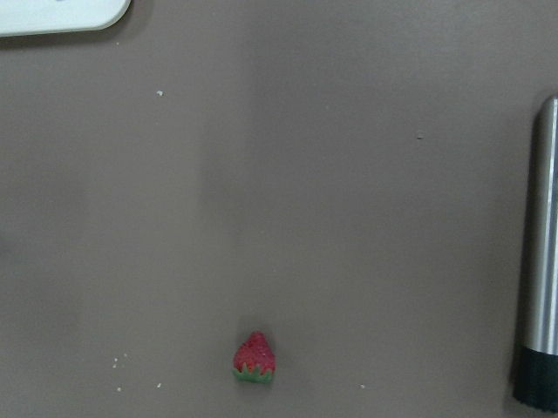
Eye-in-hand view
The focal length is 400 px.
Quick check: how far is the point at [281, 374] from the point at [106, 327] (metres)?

Roughly 0.158 m

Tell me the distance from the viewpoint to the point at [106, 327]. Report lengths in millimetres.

Roughly 350 mm

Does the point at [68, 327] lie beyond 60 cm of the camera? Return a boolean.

False

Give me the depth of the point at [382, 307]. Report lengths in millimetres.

Roughly 300 mm

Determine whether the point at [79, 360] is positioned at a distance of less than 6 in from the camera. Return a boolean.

False

